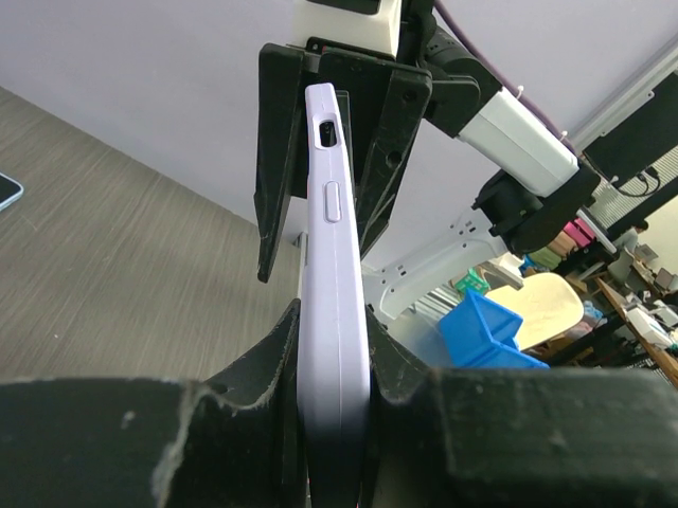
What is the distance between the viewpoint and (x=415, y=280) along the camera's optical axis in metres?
0.551

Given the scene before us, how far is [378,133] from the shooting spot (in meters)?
0.222

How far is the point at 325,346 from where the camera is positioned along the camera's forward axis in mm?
75

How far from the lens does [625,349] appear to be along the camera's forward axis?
10.568 feet

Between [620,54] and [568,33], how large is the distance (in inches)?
4.15

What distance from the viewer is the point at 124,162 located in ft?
2.265

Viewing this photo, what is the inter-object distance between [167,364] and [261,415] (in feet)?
1.660

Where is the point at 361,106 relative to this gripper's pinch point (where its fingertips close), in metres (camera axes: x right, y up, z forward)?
(0.015, 0.101, 0.079)

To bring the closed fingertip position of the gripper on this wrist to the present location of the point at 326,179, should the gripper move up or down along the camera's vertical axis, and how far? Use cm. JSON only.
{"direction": "up", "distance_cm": 3.9}

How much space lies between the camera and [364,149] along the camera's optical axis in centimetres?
24.1

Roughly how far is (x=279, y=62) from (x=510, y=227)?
376mm

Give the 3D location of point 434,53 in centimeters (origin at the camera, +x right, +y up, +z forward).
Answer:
(7.2, 15.4, 31.3)

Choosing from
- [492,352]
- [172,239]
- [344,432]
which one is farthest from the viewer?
[492,352]

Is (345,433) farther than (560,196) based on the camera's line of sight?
No

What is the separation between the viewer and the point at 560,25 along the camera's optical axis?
0.645 metres

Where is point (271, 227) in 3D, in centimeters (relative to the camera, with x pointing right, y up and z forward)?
(-3.7, 1.6, 22.5)

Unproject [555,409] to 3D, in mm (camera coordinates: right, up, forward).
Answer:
(17, -12, 33)

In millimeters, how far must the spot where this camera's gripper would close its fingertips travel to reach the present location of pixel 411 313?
816

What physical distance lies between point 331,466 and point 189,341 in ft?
1.659

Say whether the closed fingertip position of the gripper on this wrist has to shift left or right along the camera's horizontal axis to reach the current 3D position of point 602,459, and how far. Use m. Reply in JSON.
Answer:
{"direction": "right", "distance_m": 0.023}

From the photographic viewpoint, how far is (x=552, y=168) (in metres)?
0.436

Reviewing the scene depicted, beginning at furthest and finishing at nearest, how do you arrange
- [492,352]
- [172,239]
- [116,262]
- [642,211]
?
[642,211] → [492,352] → [172,239] → [116,262]

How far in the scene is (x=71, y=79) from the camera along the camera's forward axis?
66.2 centimetres

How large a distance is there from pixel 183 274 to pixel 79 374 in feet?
0.679

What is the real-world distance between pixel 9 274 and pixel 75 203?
0.152 meters

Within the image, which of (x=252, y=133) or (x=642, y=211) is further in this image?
(x=642, y=211)

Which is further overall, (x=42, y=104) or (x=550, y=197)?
(x=42, y=104)
